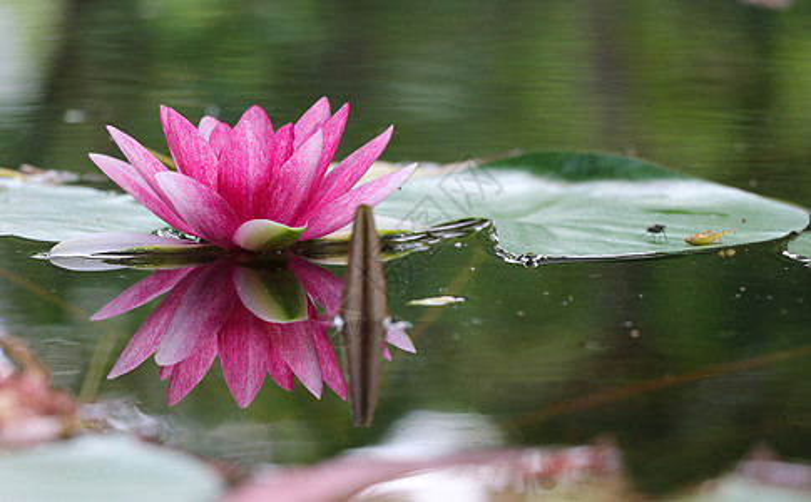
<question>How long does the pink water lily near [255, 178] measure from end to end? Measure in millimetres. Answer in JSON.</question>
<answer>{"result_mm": 114}</answer>
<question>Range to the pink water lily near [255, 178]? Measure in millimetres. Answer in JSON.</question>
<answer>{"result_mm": 505}</answer>
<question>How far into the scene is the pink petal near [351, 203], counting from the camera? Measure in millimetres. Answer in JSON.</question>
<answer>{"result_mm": 514}</answer>
